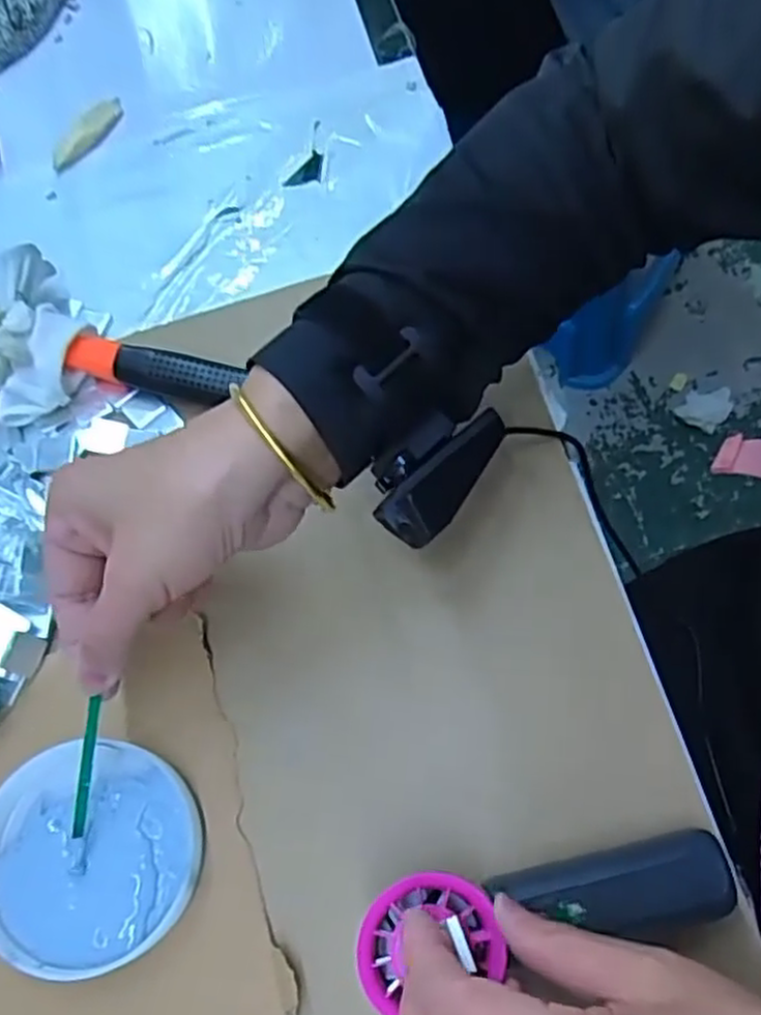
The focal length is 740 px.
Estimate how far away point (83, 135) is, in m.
0.477
